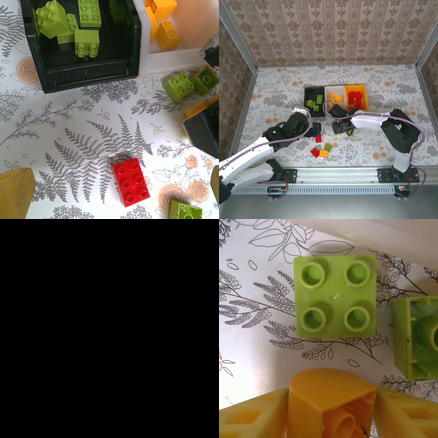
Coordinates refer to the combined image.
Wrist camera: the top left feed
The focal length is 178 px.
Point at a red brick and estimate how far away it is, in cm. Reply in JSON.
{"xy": [130, 181], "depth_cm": 20.5}
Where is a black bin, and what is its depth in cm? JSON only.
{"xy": [86, 75], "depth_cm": 21.3}
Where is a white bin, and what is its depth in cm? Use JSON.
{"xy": [172, 56], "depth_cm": 24.0}
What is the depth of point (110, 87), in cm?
25.4
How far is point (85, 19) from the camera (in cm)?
26.0
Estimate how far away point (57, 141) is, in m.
0.22
